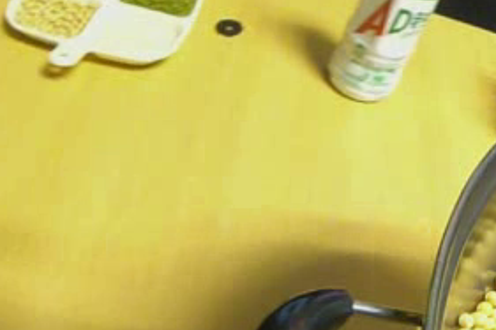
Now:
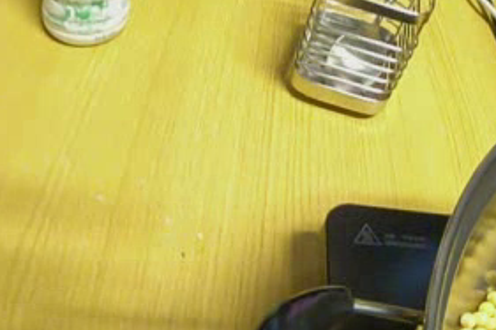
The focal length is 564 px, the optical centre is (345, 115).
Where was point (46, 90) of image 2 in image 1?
[354, 137]
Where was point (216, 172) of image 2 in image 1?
hidden
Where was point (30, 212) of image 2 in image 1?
[381, 233]
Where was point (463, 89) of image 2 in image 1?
out of view
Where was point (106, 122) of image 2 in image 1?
[407, 165]
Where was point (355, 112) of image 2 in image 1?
out of view
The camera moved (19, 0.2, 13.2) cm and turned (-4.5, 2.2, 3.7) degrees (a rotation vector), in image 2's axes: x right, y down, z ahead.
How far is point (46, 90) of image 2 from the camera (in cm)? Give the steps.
Match in image 1: (354, 137)
Lens distortion: too large to triangulate
Depth by eye ≈ 34.1 cm
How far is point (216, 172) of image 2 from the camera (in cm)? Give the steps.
Match in image 1: hidden, so can't triangulate
Depth by eye ≈ 34.5 cm
